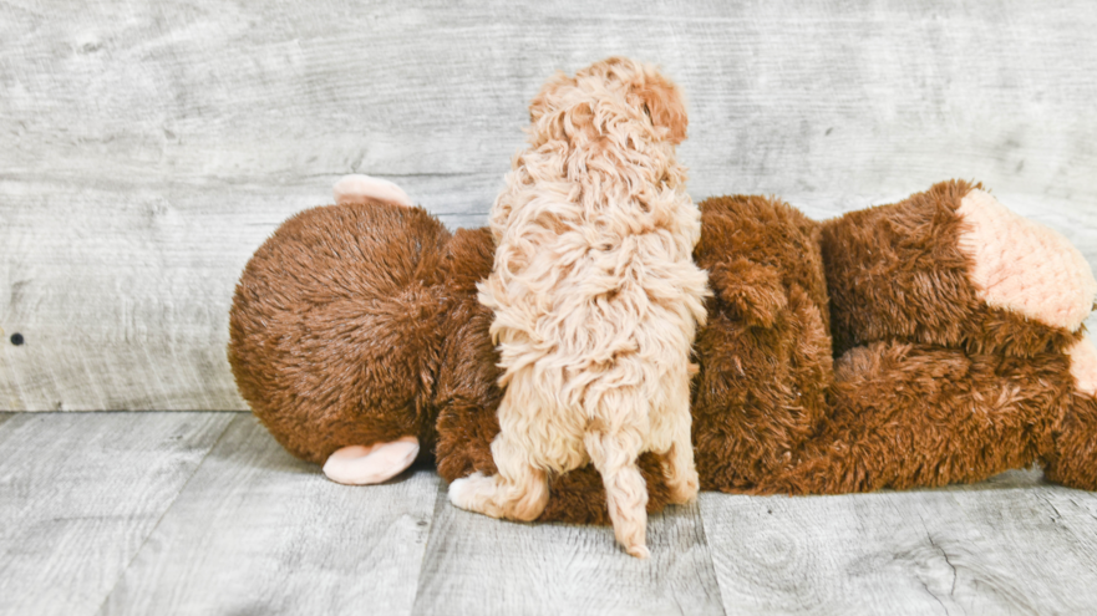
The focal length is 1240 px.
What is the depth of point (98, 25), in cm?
91.6
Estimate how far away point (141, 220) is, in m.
0.940
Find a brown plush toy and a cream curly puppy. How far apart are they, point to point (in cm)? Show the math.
Brown plush toy: pixel (775, 349), depth ≈ 79.3 cm
Cream curly puppy: pixel (595, 298), depth ≈ 73.7 cm
Gap across the image ≈ 12.0 cm
Depth gap = 79.3 - 73.7 = 5.6 cm
Straight-line distance = sqrt(gap across the image^2 + depth gap^2) = sqrt(12.0^2 + 5.6^2) = 13.2 cm
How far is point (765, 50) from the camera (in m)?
0.929
